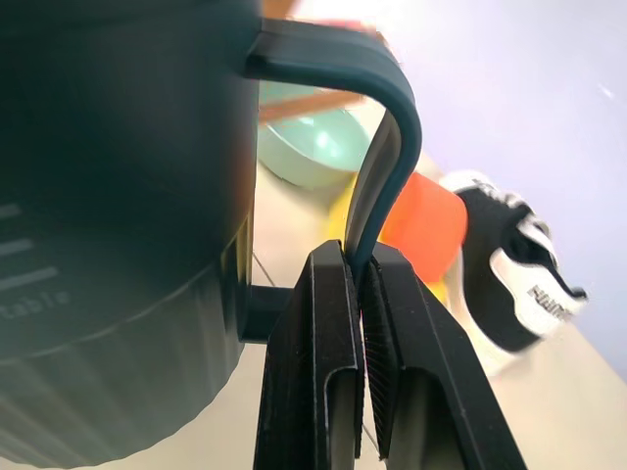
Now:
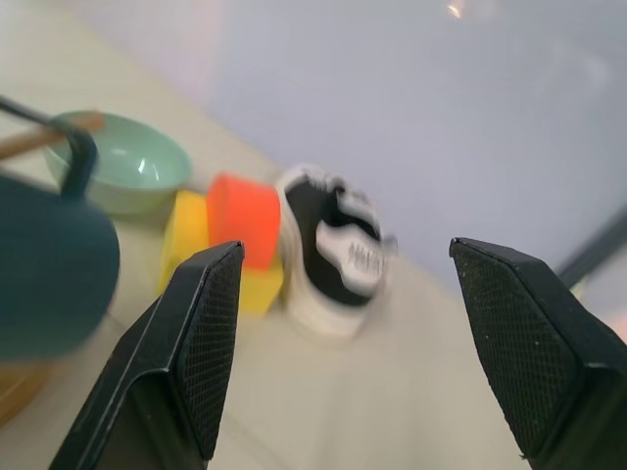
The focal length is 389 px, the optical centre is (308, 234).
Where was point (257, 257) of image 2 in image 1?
[428, 268]
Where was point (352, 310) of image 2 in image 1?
[506, 352]
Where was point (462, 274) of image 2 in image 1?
on the gripper
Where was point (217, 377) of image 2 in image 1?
on the gripper
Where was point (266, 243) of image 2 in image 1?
[443, 258]
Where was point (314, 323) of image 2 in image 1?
hidden
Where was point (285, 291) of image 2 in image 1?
hidden
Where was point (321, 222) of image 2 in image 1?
[500, 250]
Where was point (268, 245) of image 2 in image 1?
[444, 260]
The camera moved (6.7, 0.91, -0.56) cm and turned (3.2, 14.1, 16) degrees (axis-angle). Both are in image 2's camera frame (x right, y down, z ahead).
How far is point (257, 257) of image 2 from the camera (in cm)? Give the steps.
In image 1: (428, 268)
Lens distortion: small
Corrected for the turn = (428, 268) rotated by (-3.2, -14.1, -16) degrees = (338, 268)
Disparity in x = 338 - 257 = 81 px
Pixels from centre = 338 - 308 = 30 px
Depth = (focal length * move right - pixels from centre * move ahead) / disparity = (389 * 6.7 - 30 * (-0.56)) / 81 = (2606.3 - (-16.8)) / 81 = 2623.1 / 81 = 32.4 cm
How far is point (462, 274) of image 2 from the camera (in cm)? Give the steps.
In image 1: it moves with the camera, so can't triangulate
Depth ≈ 9.7 cm
